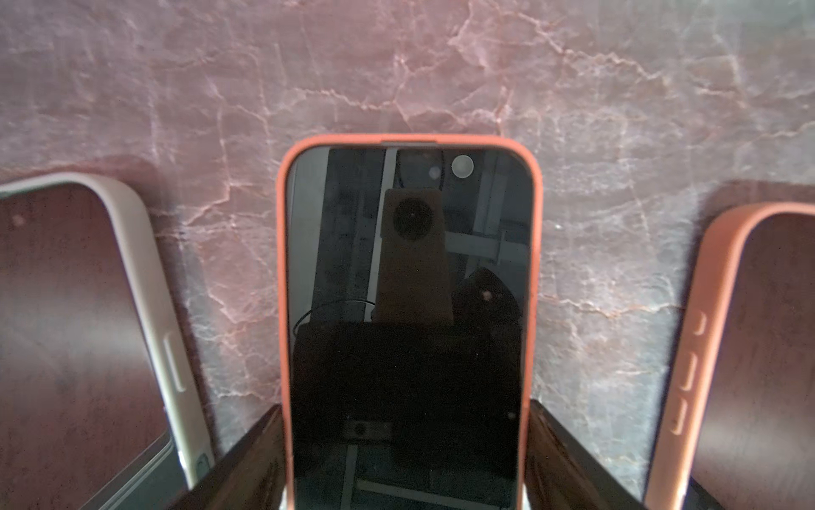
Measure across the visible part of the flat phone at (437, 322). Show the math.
True size: about 7.6 cm
Edges: (280, 322), (535, 322)
Size in pixels = 535 - 280 = 255 px
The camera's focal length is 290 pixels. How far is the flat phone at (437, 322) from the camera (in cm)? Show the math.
Distance from the camera = focal length * true size / size in pixels = 290 * 7.6 / 255 = 8.6 cm
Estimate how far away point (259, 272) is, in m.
0.093
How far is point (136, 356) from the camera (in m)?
0.094
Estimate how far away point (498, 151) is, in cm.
8.1
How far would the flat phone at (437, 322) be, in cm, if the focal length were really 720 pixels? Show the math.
Distance from the camera = focal length * true size / size in pixels = 720 * 7.6 / 255 = 21.5 cm
